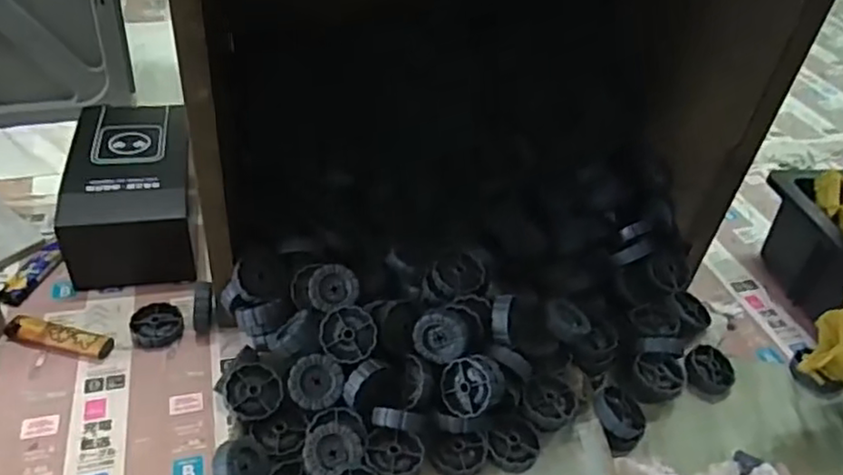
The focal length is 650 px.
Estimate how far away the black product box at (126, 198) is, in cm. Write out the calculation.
Edge pixels: (125, 106), (125, 286)
Physical span ≈ 16.1 cm
Span in pixels = 286 − 106 = 180 px
Distance from the camera = focal length × physical span ÷ span in pixels = 650 × 16.1 ÷ 180 = 58.1 cm
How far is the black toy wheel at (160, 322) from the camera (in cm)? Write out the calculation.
Edge pixels: (129, 325), (184, 325)
Physical span ≈ 4.4 cm
Span in pixels = 184 − 129 = 55 px
Distance from the camera = focal length × physical span ÷ span in pixels = 650 × 4.4 ÷ 55 = 52.0 cm
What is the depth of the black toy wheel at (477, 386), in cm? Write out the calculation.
Edge pixels: (440, 386), (505, 386)
Physical span ≈ 4.6 cm
Span in pixels = 505 − 440 = 65 px
Distance from the camera = focal length × physical span ÷ span in pixels = 650 × 4.6 ÷ 65 = 46.0 cm
